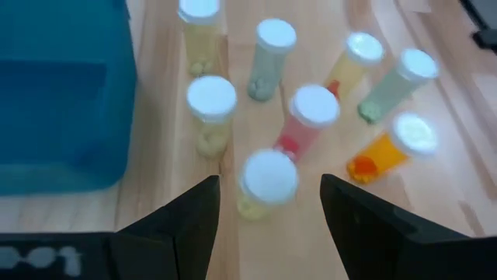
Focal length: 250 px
The width of the cap at (269, 175) is 2.8 cm.
Between the pill bottle at (276, 36) and the cap at (269, 175), the one more in the foreground is the cap.
